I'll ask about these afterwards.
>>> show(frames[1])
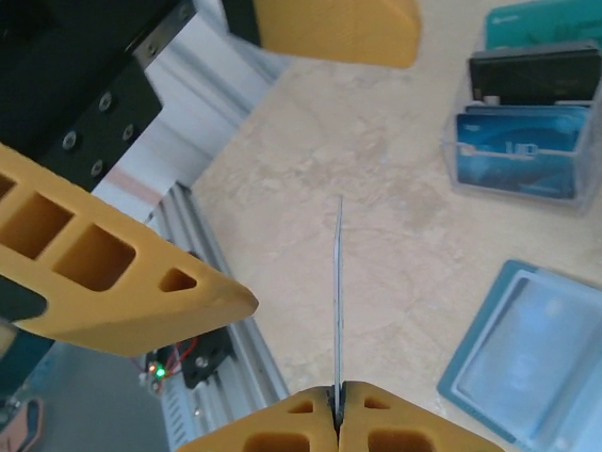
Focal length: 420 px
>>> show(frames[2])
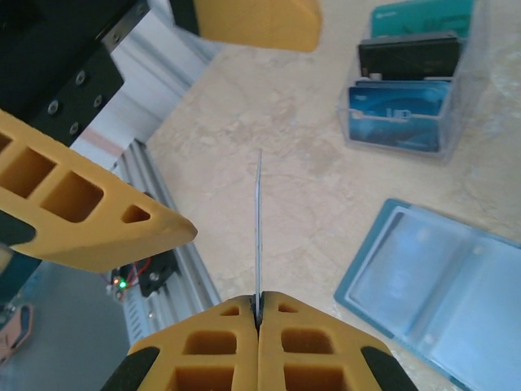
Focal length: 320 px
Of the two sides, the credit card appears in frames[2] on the right.
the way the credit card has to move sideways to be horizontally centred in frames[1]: left.
